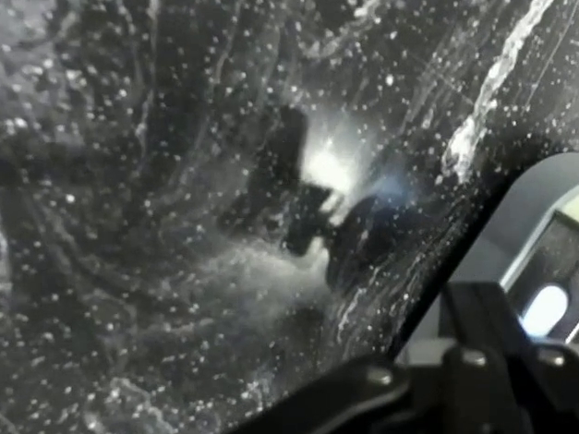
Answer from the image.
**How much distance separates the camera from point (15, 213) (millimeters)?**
Maybe 168 millimeters.

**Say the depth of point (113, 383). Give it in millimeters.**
Roughly 200 millimeters.

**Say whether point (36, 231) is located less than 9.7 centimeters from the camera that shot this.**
no

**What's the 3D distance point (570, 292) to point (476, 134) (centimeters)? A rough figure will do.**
Somewhere around 6 centimeters.

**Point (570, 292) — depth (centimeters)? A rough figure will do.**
I'd say 20 centimeters.

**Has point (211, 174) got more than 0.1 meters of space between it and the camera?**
yes

